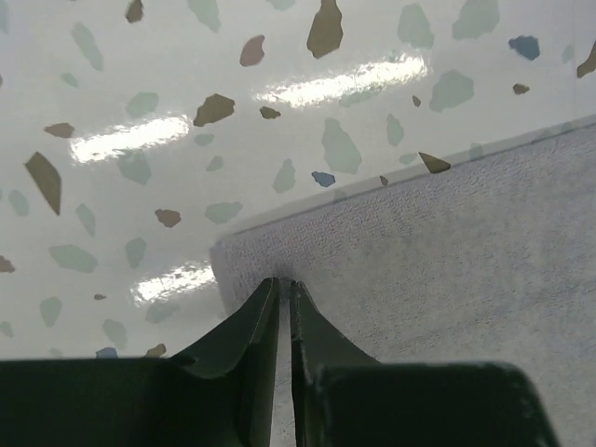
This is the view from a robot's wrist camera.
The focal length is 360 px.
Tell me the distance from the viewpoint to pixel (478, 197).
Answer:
Approximately 17.8 centimetres.
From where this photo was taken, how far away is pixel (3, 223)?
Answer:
It's 15.8 centimetres away.
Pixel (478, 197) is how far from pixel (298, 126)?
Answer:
~9.5 centimetres
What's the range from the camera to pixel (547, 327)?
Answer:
The camera is 20.2 centimetres from pixel (547, 327).
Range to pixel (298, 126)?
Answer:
Depth: 16.1 centimetres.
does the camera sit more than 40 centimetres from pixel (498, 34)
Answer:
nope
